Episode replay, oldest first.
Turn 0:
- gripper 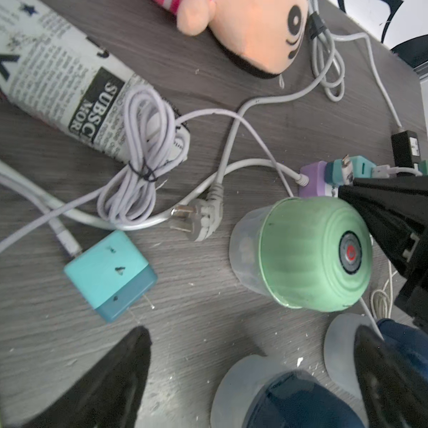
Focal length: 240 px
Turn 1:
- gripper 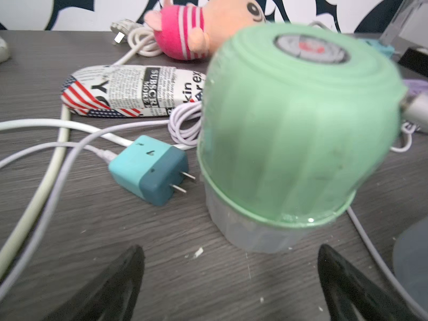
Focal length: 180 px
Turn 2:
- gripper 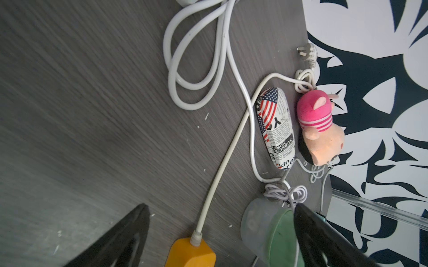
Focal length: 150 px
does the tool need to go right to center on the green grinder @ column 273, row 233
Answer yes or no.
yes
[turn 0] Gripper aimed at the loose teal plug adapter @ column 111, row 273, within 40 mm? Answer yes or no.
no
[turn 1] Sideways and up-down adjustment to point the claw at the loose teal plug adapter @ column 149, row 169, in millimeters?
Before approaching the loose teal plug adapter @ column 149, row 169, the arm must first move 53 mm to the left and 24 mm up.
